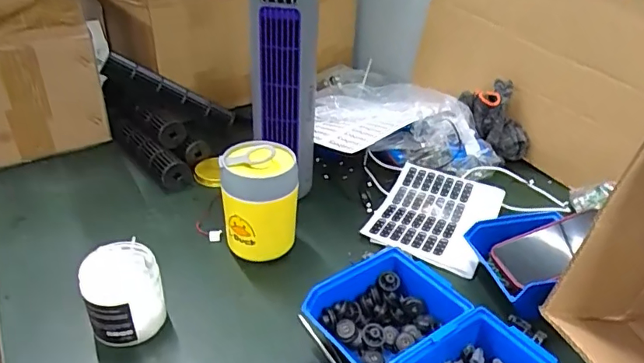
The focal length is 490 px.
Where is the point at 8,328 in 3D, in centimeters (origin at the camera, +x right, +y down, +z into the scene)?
(-33.9, 15.9, 54.3)

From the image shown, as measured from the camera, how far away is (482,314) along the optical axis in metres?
0.49

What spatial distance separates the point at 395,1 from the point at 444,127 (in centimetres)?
53.8

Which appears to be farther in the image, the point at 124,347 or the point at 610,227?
the point at 124,347

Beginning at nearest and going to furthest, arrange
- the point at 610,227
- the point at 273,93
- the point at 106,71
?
the point at 610,227 < the point at 273,93 < the point at 106,71

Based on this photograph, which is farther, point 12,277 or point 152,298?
point 12,277

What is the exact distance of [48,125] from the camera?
0.81 meters

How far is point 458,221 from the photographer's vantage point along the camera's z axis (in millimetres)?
718

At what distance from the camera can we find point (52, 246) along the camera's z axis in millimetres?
675

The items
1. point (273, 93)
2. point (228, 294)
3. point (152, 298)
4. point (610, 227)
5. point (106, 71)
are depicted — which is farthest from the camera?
point (106, 71)

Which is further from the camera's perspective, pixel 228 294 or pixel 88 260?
pixel 228 294

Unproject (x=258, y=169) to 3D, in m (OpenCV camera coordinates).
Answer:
(-0.075, -0.014, 0.591)

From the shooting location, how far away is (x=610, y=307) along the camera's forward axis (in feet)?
1.67

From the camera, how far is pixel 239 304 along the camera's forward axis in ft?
1.90

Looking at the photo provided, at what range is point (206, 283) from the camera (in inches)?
24.40

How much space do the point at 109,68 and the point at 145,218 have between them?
0.32 m

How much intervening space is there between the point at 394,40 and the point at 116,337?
1.04m

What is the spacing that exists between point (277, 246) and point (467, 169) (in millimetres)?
365

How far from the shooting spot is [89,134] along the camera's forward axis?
855mm

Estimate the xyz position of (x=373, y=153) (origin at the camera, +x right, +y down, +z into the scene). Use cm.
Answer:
(8.8, -4.7, 83.4)

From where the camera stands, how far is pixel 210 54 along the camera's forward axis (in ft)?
3.84

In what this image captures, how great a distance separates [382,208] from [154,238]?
0.33m

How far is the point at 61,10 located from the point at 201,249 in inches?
15.80
